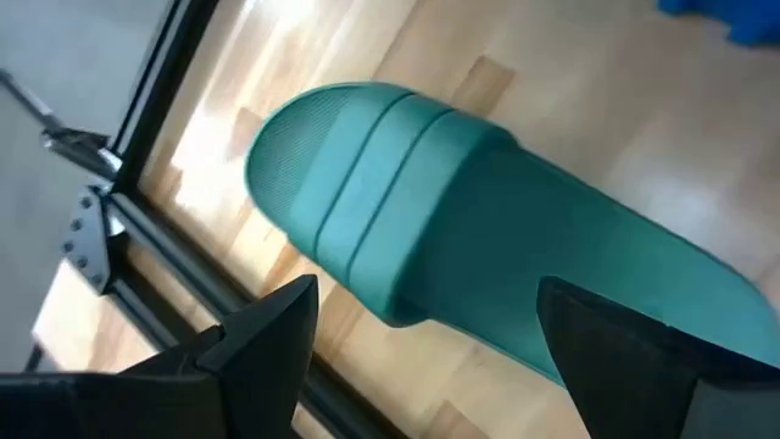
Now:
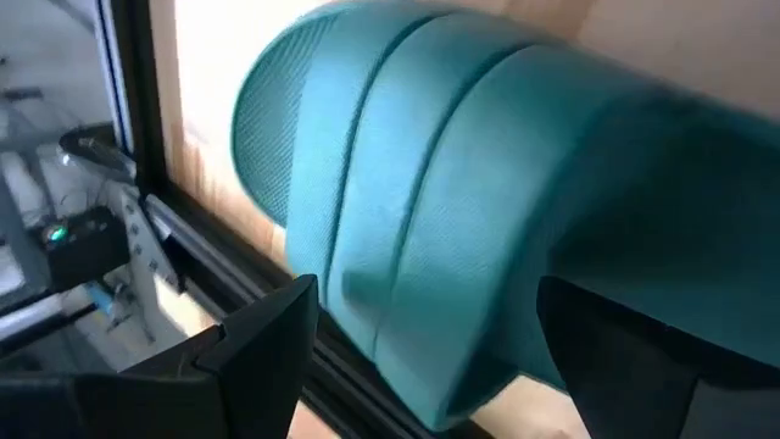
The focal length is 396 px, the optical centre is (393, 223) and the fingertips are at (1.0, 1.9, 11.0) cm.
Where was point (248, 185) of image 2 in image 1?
[252, 186]
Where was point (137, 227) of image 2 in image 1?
[82, 222]
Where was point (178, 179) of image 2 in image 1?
[147, 189]
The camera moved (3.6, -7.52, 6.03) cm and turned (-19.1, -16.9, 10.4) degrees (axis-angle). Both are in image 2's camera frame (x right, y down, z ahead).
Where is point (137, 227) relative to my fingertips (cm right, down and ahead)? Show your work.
Same point in image 1: (82, 222)
Lens distortion: small
Corrected for the turn = (82, 222) rotated by (19.1, 16.9, -10.4) degrees = (226, 137)
Parallax in y = 137 − 227 = -90 px
Pixels from centre = 137 − 223 = -86 px
Depth = (focal length × move down − pixels from centre × move ahead) ÷ parallax = (396 × (-7.52) − (-86) × 6.03) ÷ (-90) = (-2977.92 − (-518.58)) ÷ (-90) = -2459.34 ÷ (-90) = 27.3 cm
Right of the camera ≈ -17.9 cm
Down from the camera ≈ 0.3 cm
From the fingertips = (right, down, depth) − fingertips = (-17.9, 0.3, 27.3) − (1.0, 1.9, 11.0) = (-18.9, -1.6, 16.3) cm
Between the fingers? no
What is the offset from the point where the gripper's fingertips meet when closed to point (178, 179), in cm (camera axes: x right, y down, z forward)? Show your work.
Same point in image 1: (147, 189)
Lens distortion: small
Corrected for the turn = (147, 189) rotated by (19.1, 16.9, -10.4) degrees = (264, 94)
Parallax in x = 264 − 178 = 86 px
Pixels from centre = 264 − 393 = -129 px
Depth = (focal length × move right − pixels from centre × move ahead) ÷ parallax = (396 × 3.6 − (-129) × 6.03) ÷ 86 = (1425.6 − (-777.87)) ÷ 86 = 2203.47 ÷ 86 = 25.6 cm
Right of the camera ≈ -14.0 cm
Down from the camera ≈ -2.8 cm
From the fingertips = (right, down, depth) − fingertips = (-14.0, -2.8, 25.6) − (1.0, 1.9, 11.0) = (-15.0, -4.7, 14.6) cm
Between the fingers? no
